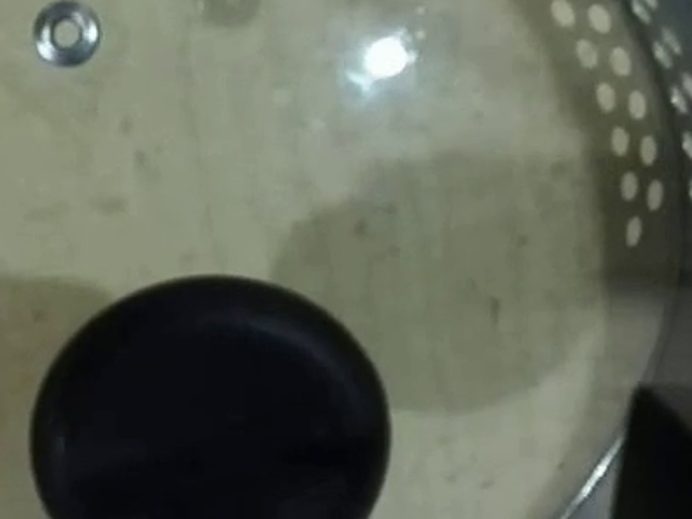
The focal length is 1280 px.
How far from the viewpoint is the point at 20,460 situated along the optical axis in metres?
0.274

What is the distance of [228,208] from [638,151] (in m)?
0.081

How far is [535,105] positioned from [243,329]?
104 millimetres

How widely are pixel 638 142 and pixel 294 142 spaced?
0.067 metres

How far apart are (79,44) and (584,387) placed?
0.128 m

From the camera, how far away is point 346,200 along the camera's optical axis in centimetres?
26.7

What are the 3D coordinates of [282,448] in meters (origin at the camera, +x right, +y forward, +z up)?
(-0.010, 0.192, -0.028)

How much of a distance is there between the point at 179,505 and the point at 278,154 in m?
0.093

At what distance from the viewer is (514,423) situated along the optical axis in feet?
0.947

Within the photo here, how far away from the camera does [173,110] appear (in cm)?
25.6

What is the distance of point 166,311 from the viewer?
0.604ft

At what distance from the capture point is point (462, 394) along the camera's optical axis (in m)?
0.285

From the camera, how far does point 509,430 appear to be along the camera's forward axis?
0.289 m

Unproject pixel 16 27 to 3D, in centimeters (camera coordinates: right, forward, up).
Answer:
(-6.4, 24.6, 4.6)

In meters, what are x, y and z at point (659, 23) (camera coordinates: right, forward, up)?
(0.056, 0.261, 0.044)

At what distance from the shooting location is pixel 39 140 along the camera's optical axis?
0.253m

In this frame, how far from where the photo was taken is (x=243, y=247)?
267 mm

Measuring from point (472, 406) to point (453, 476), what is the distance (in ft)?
0.055
